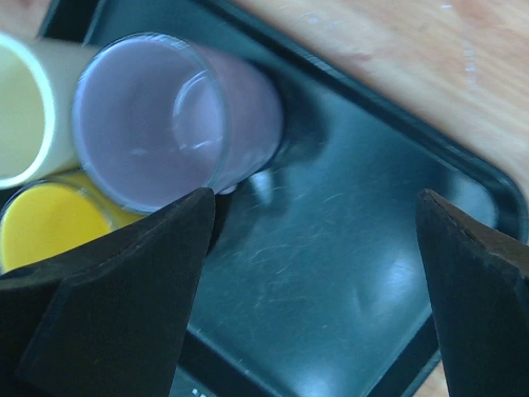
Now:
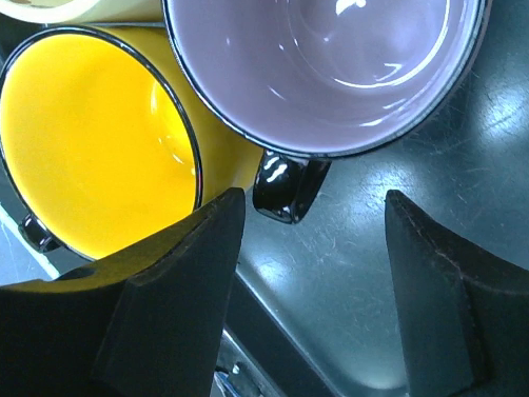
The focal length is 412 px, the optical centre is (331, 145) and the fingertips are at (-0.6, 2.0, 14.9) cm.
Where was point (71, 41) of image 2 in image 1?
[37, 191]
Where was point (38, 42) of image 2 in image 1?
[17, 197]
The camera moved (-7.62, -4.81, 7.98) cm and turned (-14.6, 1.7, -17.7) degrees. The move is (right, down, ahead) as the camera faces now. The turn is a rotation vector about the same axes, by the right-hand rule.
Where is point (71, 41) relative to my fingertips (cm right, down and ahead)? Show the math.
Same point in image 1: (37, 191)
Lens distortion: small
With the camera's turn undone = (37, 191) rotated by (14.6, -1.7, 17.7) degrees = (25, -12)
Parallax in y = -12 - 41 = -53 px
Pixels from centre = -12 - 145 = -157 px
Depth = (focal length × move down - pixels from centre × move ahead) / parallax = (412 × (-4.81) - (-157) × 7.98) / (-53) = (-1981.72 - (-1252.86)) / (-53) = -728.86 / (-53) = 13.8 cm
Right of the camera = (x - centre x) × depth / focal length = (71 - 331) × 13.8 / 412 = -8.7 cm
Down from the camera = (y - centre y) × depth / focal length = (41 - 145) × 13.8 / 412 = -3.5 cm
From the fingertips = (right, down, depth) - fingertips = (-8.7, -3.5, 13.8) - (-0.6, 2.0, 14.9) = (-8.1, -5.5, -1.1) cm
Between the fingers? no
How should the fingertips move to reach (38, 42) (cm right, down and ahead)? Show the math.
Same point in image 1: (17, 197)
Lens distortion: small
With the camera's turn undone = (17, 197) rotated by (14.6, -1.7, 17.7) degrees = (3, -13)
Parallax in y = -13 - 42 = -55 px
Pixels from centre = -13 - 145 = -158 px
Depth = (focal length × move down - pixels from centre × move ahead) / parallax = (412 × (-4.81) - (-158) × 7.98) / (-55) = (-1981.72 - (-1260.84)) / (-55) = -720.88 / (-55) = 13.1 cm
Right of the camera ≈ -9.5 cm
Down from the camera ≈ -3.3 cm
From the fingertips = (right, down, depth) - fingertips = (-9.5, -3.3, 13.1) - (-0.6, 2.0, 14.9) = (-8.9, -5.3, -1.8) cm
Between the fingers? no
